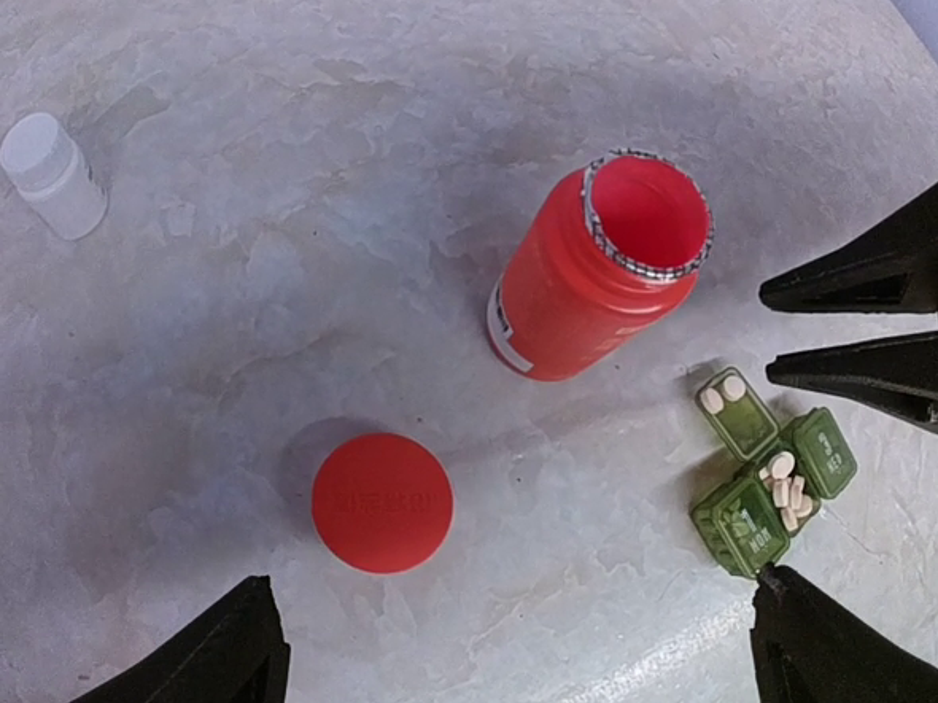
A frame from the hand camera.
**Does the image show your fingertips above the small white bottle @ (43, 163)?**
No

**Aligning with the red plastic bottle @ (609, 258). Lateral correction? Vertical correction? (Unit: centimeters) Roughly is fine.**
Right by 2 cm / up by 4 cm

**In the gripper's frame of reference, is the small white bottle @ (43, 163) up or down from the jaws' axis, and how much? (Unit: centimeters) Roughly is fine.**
Up by 8 cm

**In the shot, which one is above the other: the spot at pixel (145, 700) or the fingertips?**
The fingertips

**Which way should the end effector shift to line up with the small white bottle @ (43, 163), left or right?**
Left

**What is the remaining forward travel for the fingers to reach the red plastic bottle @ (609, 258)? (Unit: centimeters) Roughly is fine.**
8 cm

